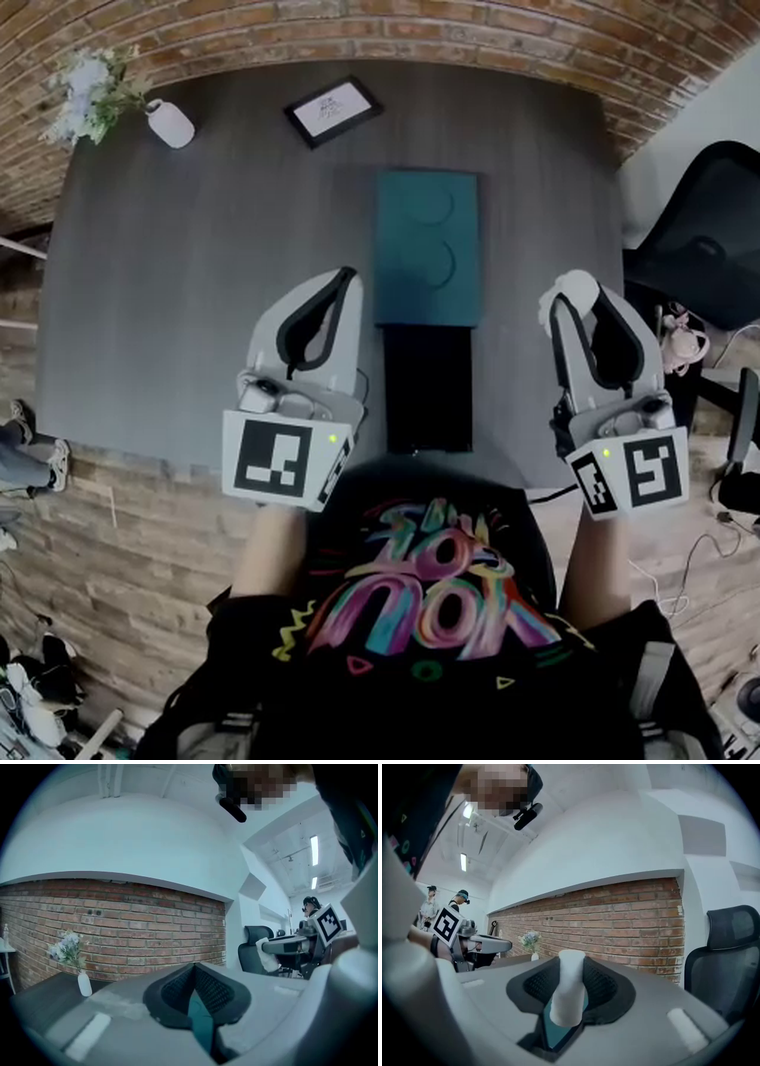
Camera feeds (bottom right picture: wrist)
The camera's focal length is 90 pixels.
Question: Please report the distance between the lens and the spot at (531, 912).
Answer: Roughly 42.6 inches from the viewpoint.

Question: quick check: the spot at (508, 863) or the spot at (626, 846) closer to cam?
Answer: It's the spot at (626, 846).

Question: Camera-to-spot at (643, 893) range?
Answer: 18.7 inches from the camera.

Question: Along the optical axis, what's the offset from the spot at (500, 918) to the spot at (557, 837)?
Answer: Looks like -40.2 inches.

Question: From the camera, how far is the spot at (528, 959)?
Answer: 30.4 inches or so.

